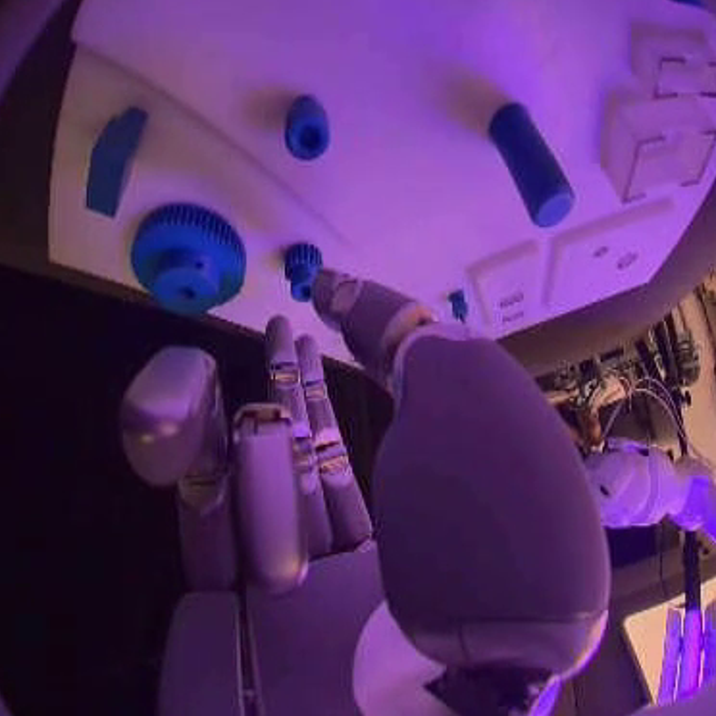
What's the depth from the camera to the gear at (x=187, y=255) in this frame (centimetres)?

Close to 10.4 cm.

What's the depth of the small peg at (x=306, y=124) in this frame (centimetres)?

Close to 6.2 cm.

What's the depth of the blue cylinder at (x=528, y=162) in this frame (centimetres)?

Close to 6.4 cm.

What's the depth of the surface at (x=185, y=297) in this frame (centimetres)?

Close to 12.0 cm.

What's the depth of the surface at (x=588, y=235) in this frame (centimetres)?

Close to 13.4 cm.

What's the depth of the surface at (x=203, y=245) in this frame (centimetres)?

Close to 10.6 cm.

